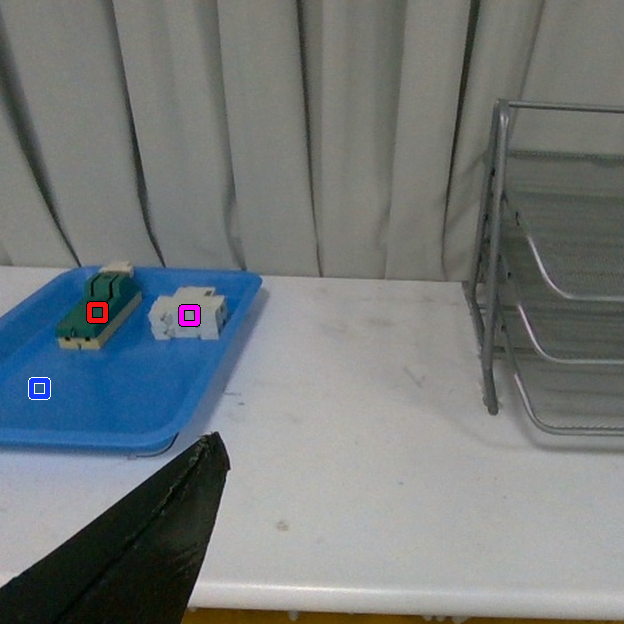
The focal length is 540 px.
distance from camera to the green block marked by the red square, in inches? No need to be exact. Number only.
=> 24
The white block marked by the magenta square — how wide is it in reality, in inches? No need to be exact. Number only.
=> 3
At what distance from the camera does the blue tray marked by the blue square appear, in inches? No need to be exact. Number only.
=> 21
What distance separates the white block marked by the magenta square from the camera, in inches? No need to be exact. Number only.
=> 23
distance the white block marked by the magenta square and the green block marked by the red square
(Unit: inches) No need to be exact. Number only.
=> 4
